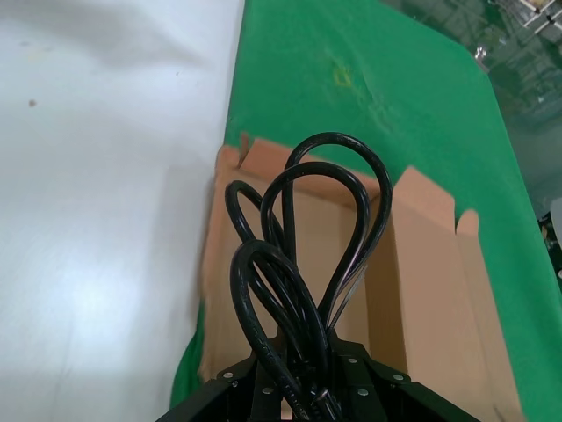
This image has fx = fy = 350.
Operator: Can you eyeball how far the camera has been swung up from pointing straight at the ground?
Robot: Approx. 35°
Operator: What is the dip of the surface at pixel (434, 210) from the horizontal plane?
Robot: Approx. 29°
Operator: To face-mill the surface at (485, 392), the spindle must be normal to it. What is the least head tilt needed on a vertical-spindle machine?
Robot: Approx. 13°
